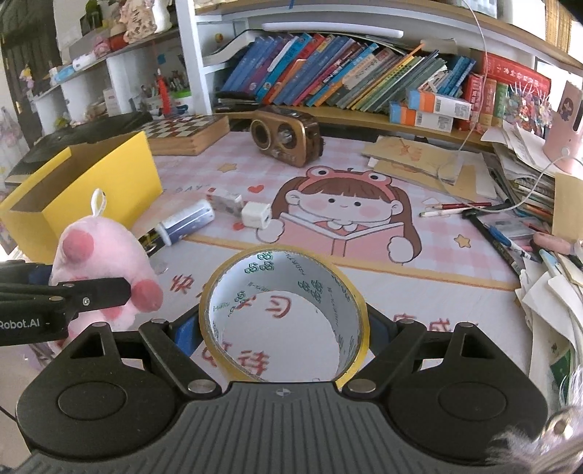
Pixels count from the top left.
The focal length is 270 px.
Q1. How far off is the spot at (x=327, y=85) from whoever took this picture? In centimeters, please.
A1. 55.8 centimeters.

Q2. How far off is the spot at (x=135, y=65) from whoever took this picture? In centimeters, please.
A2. 74.5 centimeters.

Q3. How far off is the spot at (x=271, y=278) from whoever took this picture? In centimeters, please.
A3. 15.0 centimeters.

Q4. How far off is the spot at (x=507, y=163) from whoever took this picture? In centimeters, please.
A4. 32.6 centimeters.

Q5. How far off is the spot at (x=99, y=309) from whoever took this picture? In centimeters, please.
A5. 13.0 centimeters.

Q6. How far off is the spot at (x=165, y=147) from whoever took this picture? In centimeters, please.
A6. 54.1 centimeters.

